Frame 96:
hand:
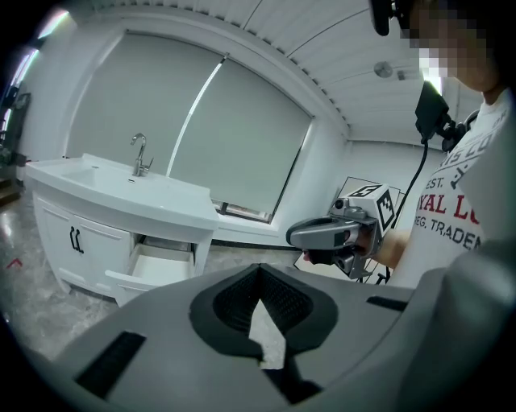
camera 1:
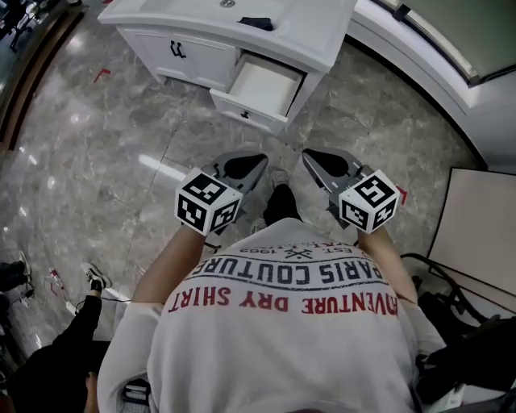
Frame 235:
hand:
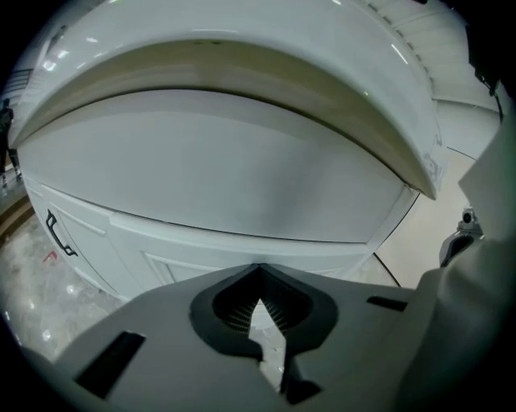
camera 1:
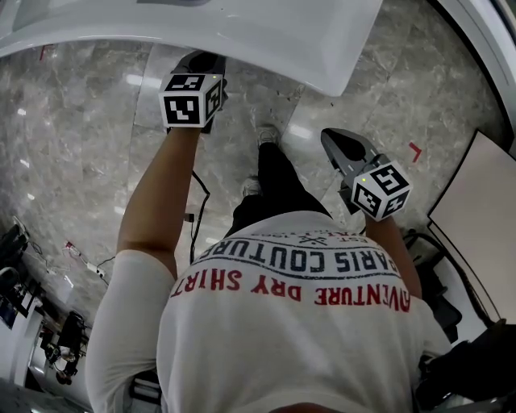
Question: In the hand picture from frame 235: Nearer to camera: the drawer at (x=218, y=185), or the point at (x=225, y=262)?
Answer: Out of the drawer at (x=218, y=185) and the point at (x=225, y=262), closest to the camera is the drawer at (x=218, y=185).

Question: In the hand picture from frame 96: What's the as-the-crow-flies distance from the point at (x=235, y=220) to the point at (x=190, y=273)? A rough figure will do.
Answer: The point at (x=235, y=220) and the point at (x=190, y=273) sit about 1.4 m from each other.

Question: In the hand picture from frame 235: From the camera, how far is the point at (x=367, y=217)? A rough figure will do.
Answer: Relative to the camera, the point at (x=367, y=217) sits at a depth of 0.1 m.

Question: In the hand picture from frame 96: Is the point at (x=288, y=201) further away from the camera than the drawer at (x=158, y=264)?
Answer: yes

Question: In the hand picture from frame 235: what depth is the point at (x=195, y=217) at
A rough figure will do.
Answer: The z-distance from the camera to the point at (x=195, y=217) is 0.1 m.

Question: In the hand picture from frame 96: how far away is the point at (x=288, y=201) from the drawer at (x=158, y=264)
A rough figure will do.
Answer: The drawer at (x=158, y=264) and the point at (x=288, y=201) are 1.9 m apart.

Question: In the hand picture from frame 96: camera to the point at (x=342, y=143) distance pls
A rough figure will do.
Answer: The estimated depth of the point at (x=342, y=143) from the camera is 2.3 m.

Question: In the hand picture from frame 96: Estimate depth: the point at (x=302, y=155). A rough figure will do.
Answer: The z-distance from the camera to the point at (x=302, y=155) is 2.0 m.

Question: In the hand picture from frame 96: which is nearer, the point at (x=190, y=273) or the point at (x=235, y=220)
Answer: The nearer to the camera, of the point at (x=190, y=273) and the point at (x=235, y=220), is the point at (x=190, y=273).

